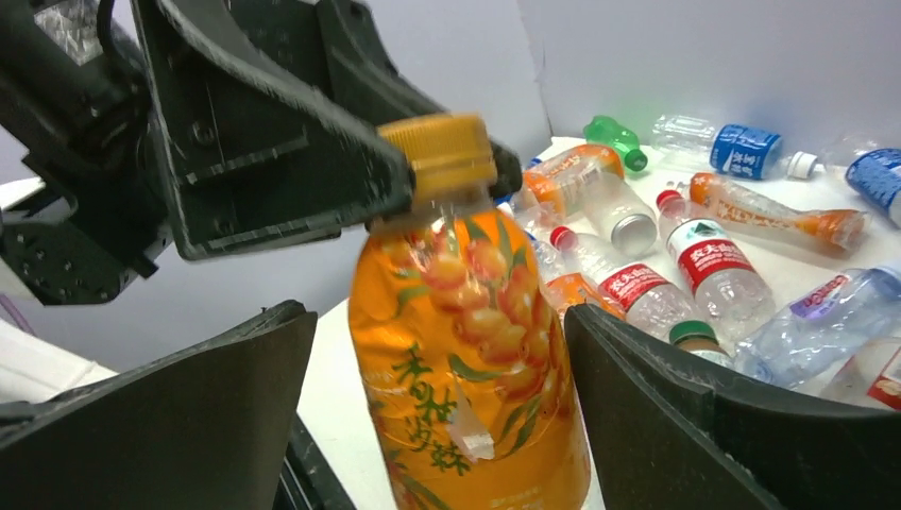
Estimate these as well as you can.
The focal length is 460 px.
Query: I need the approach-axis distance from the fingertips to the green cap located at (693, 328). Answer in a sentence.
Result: It's 5.3 inches.
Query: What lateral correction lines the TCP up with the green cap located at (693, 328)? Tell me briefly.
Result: Maybe 9.0 inches right.
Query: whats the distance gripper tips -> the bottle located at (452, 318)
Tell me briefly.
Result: 1.6 inches.
